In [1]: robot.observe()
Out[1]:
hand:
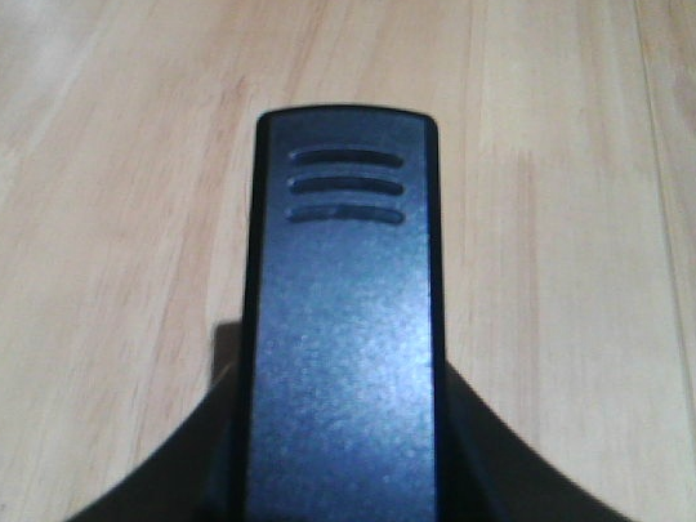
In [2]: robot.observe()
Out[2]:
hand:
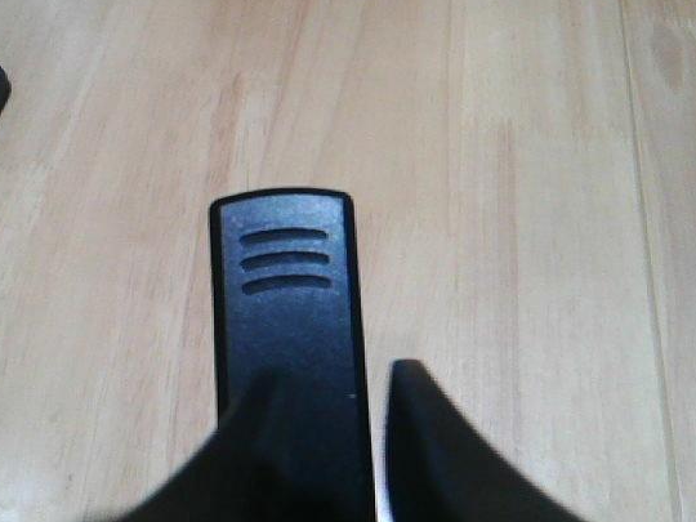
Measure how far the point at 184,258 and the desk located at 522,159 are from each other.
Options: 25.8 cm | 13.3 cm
13.3 cm

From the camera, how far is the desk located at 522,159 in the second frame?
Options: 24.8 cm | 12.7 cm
24.8 cm

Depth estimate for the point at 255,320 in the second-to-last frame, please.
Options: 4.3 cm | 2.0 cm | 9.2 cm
9.2 cm

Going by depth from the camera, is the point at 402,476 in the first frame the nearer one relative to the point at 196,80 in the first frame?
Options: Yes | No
Yes

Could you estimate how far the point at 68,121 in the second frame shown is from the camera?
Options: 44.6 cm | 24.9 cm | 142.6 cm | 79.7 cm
24.9 cm

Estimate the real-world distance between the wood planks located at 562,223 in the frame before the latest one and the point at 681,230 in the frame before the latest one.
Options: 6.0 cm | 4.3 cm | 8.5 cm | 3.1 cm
4.3 cm

